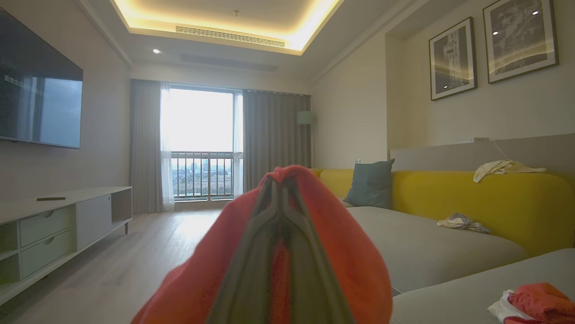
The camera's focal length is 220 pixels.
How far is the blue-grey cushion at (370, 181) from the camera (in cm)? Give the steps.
True size ~ 35.7 cm
Edges: (352, 181), (391, 183)
Size in the image = sqrt((391 - 352)**2 + (183 - 181)**2) = 39 px
Depth = focal length * true size / size in the image = 220 * 35.7 / 39 = 201.4 cm
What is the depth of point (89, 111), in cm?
205.3
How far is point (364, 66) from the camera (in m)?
2.634
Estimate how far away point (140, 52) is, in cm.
297.2
